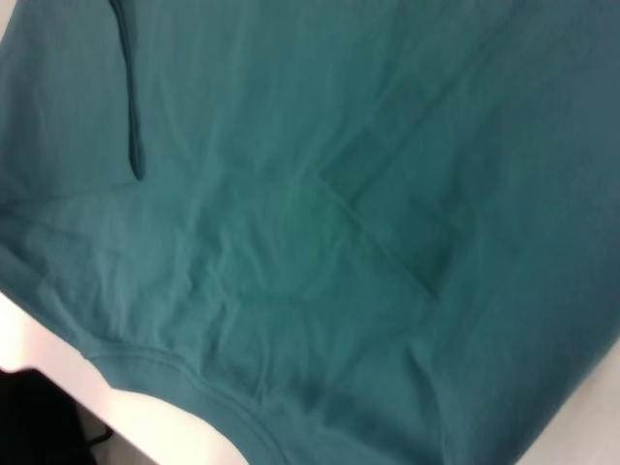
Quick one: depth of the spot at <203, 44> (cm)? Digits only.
36.7
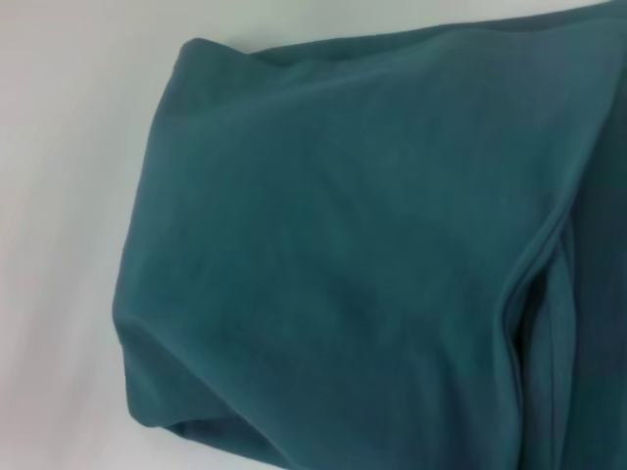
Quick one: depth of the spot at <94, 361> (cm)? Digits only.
35.8
